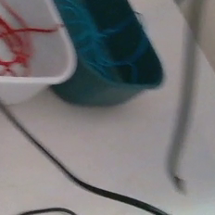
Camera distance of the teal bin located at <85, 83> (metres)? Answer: 0.388 meters.
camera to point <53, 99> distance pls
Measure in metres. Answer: 0.413 meters.
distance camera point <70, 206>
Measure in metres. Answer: 0.350 meters.
